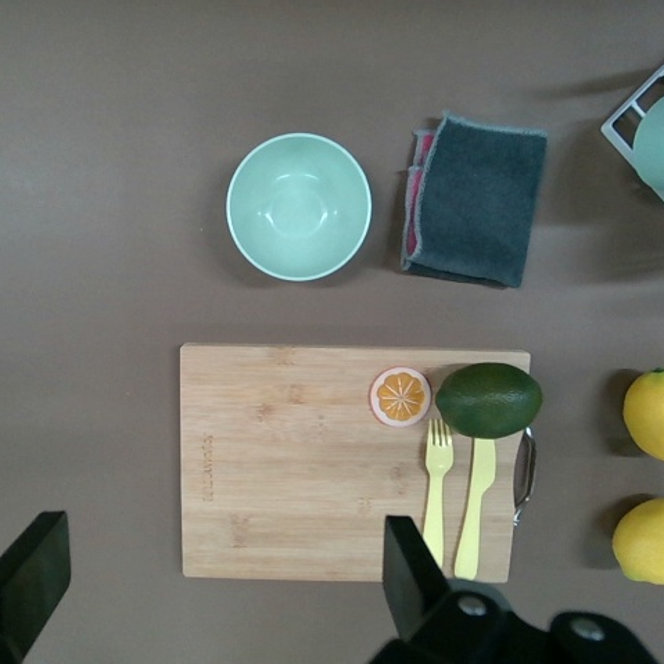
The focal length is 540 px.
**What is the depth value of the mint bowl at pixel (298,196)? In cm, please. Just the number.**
48.1

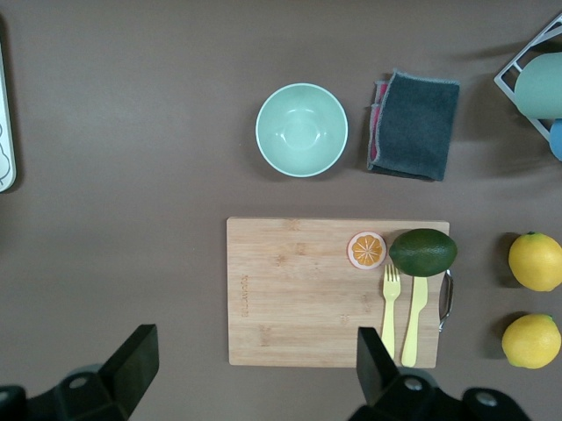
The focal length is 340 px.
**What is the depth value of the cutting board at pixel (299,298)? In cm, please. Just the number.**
52.1

